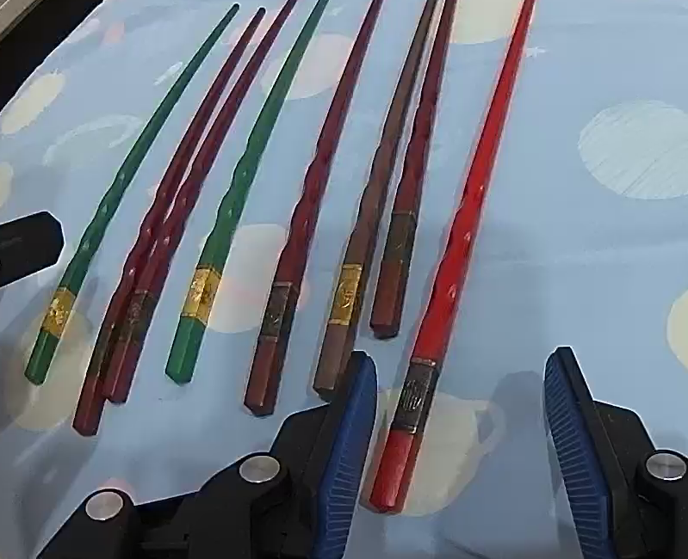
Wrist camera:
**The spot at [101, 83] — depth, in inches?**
That's 11.8 in.

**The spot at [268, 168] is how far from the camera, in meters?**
Roughly 0.201 m from the viewpoint.

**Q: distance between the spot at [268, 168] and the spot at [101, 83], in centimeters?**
Looks like 18.0 cm.

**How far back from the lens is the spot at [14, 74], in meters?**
Estimated at 0.403 m.

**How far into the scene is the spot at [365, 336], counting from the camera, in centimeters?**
I'd say 15.0 cm.

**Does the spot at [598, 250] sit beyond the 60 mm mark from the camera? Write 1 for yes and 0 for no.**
1

